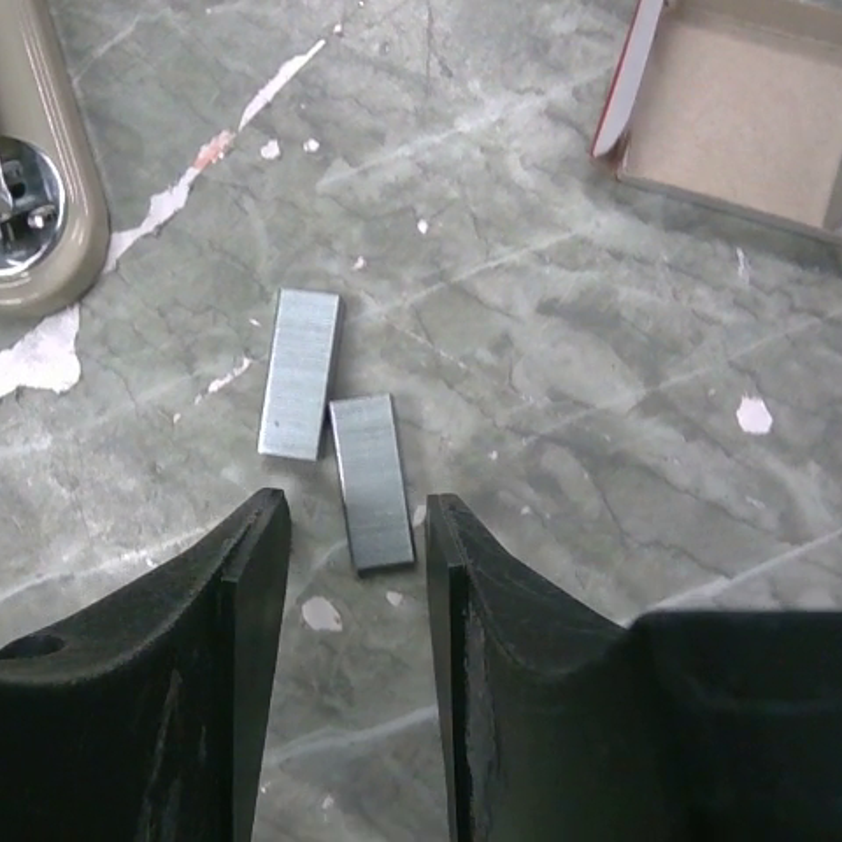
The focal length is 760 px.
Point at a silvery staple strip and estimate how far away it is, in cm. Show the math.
Position in the image: (307, 323)
Edges: (288, 456), (312, 291)
Span in pixels = √((312 − 288)² + (456 − 291)²) = 167 px
True span ≈ 3.3 cm
Distance = focal length × true span / span in pixels = 760 × 3.3 / 167 = 15.0 cm
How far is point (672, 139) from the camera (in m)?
0.15
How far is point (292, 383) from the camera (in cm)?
15.2
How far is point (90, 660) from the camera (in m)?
0.07
